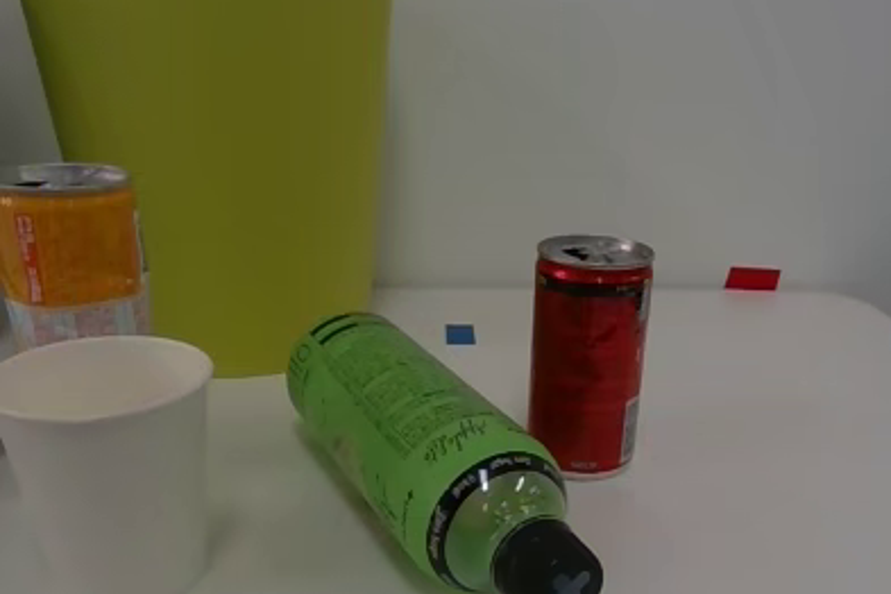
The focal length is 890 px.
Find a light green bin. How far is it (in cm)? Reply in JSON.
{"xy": [209, 132], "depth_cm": 43.9}
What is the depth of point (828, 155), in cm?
68.1
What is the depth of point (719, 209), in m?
0.69
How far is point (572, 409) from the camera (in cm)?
40.1
